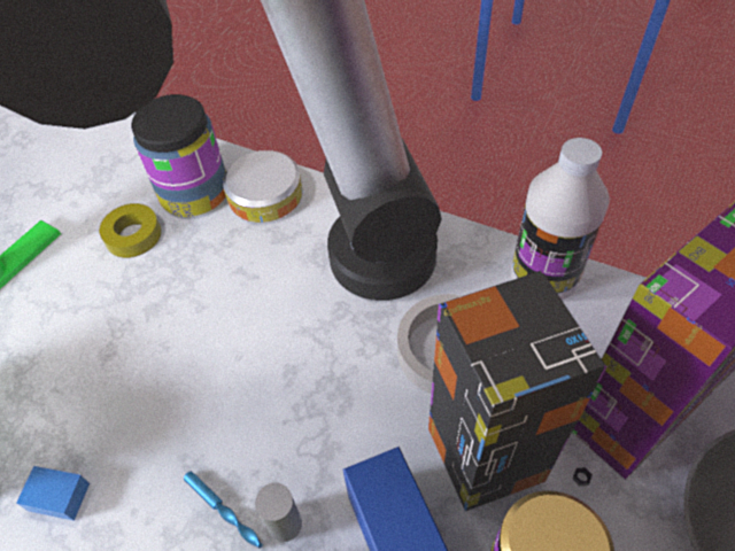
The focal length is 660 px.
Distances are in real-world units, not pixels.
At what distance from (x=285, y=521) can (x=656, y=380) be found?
276 mm

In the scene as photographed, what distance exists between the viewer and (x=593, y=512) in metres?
0.408

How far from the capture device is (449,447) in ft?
1.670

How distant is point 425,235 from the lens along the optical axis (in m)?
0.596

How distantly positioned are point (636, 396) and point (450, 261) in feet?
0.839

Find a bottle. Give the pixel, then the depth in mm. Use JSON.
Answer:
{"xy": [563, 218], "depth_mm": 548}

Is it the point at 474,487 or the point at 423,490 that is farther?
the point at 423,490

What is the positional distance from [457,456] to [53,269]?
0.474m

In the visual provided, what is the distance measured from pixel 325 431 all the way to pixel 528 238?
0.812 feet

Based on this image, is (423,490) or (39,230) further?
(39,230)

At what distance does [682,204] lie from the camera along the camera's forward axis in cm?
157.9

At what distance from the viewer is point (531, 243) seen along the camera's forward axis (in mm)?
592

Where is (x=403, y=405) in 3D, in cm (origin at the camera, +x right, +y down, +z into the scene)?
(3.2, 11.6, 58.4)

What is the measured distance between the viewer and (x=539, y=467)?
19.68 inches

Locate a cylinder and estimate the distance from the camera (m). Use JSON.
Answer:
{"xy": [278, 512], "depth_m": 0.474}

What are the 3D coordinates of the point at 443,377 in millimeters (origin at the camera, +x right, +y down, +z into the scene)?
(53, 70, 458)

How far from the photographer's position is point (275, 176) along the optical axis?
2.329ft

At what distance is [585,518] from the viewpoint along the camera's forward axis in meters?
0.405

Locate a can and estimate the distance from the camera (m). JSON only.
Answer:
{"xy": [263, 186], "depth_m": 0.701}
